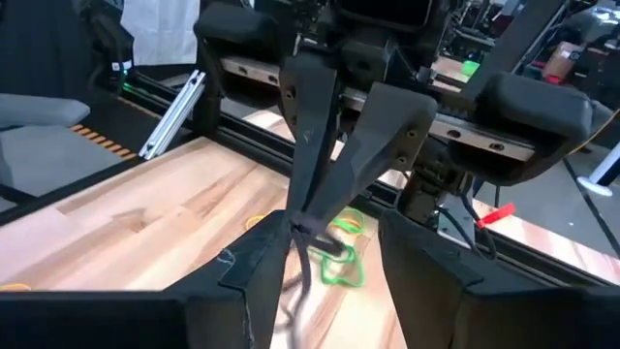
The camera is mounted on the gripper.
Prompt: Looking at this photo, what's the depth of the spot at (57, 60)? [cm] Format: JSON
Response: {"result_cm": 52.0}

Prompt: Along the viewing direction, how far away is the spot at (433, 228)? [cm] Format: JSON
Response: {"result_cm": 42.7}

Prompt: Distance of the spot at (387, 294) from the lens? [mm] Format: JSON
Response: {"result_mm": 343}

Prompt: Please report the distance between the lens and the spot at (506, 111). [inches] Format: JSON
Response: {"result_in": 4.9}

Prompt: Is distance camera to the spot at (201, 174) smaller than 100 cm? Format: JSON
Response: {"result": true}

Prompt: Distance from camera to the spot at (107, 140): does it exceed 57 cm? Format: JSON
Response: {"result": false}

